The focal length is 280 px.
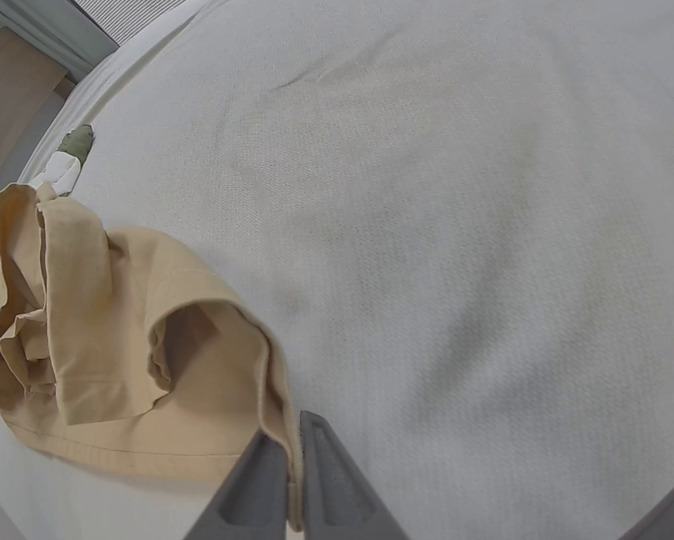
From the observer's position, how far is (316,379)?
4.69 inches

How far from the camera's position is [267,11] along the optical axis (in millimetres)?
291

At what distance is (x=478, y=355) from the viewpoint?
0.337ft

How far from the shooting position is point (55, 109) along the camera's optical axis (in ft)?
2.434

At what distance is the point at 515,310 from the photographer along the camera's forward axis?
0.103 metres

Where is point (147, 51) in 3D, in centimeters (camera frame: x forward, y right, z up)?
(40.8, -37.2, 45.5)

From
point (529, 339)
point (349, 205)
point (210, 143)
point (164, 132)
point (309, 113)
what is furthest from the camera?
point (164, 132)

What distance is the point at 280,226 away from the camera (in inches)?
6.07

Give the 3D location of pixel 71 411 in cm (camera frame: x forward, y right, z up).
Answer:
(8.3, -11.4, -6.4)

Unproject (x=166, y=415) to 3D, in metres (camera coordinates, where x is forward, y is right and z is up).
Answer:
(0.112, -0.080, -0.072)

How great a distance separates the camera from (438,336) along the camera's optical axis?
110 millimetres

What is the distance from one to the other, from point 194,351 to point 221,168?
0.450 feet

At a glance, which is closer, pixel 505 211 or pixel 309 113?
pixel 505 211

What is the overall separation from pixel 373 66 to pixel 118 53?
1093 millimetres

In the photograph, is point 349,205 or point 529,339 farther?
point 349,205

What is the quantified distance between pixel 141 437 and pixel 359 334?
0.123 metres

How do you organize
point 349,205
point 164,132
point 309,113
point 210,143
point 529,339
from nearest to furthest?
point 529,339
point 349,205
point 309,113
point 210,143
point 164,132

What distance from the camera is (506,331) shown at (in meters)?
0.102

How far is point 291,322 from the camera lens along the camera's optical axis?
0.437 ft

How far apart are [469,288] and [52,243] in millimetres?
189

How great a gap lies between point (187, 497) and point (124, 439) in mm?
48

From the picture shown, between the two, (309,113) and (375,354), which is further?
(309,113)

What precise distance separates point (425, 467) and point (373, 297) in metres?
0.072
